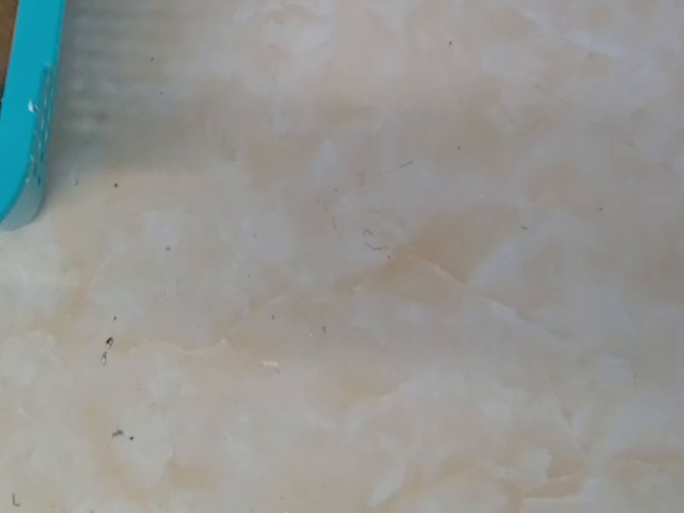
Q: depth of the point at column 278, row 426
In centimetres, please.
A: 28.9cm
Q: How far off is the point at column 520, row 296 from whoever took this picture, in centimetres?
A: 30.4cm
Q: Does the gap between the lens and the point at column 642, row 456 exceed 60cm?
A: nope
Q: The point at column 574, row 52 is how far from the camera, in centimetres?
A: 32.4cm
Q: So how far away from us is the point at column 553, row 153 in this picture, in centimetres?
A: 31.5cm
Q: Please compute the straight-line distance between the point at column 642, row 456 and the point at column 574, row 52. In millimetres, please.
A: 153mm
